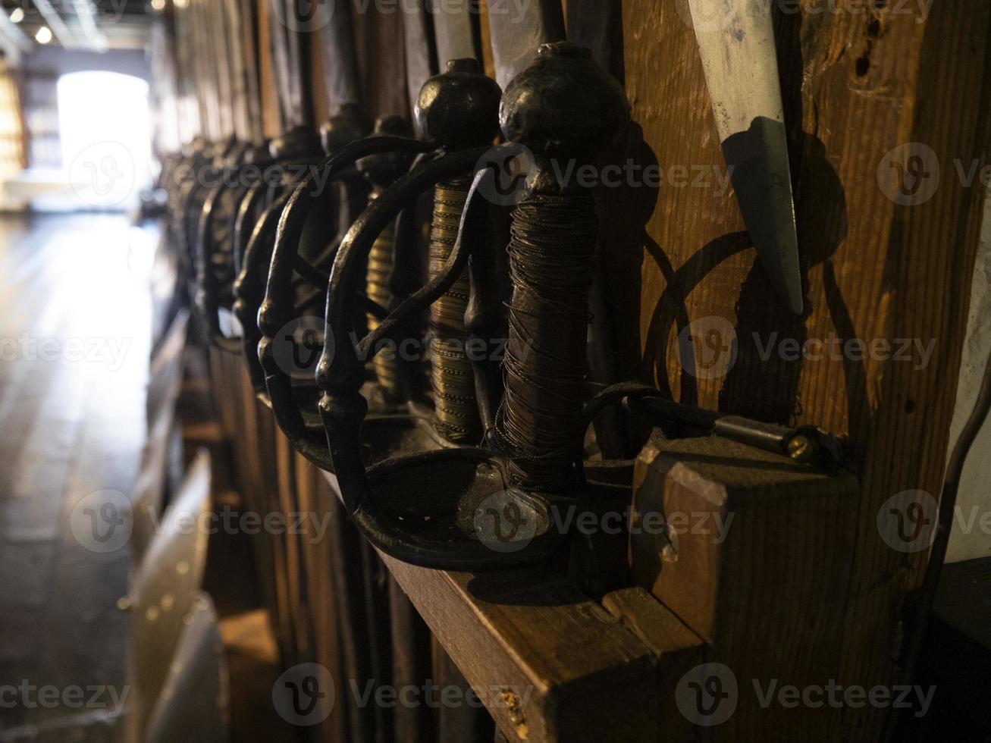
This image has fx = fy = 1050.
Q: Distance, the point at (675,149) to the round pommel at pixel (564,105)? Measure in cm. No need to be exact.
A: 10 centimeters
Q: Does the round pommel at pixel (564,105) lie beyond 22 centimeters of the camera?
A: yep
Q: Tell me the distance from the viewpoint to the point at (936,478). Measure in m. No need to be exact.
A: 0.39 meters
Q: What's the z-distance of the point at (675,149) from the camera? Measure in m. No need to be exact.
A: 0.43 meters
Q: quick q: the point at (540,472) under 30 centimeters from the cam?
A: nope
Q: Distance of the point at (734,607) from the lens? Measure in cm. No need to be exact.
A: 36 centimeters
